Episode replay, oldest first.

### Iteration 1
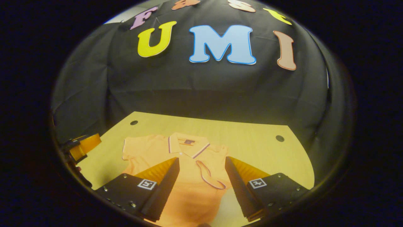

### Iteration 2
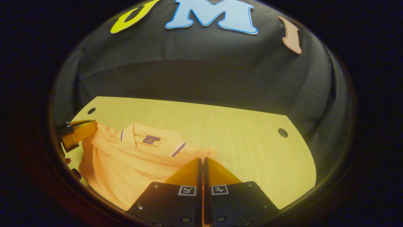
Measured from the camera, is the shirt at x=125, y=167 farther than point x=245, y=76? No.
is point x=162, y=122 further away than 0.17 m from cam Yes.
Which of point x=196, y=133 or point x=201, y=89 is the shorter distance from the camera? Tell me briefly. That would be point x=196, y=133.
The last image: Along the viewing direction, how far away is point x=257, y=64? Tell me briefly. Estimated at 0.292 m.
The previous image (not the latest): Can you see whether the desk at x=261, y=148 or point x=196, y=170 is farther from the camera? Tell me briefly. I think the desk at x=261, y=148.
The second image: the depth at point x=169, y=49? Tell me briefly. About 0.276 m from the camera.
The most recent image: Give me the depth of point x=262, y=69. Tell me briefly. Close to 0.299 m.
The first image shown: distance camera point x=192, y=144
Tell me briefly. Looks like 0.379 m.
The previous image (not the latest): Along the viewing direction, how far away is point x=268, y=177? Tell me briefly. It's roughly 0.065 m from the lens.
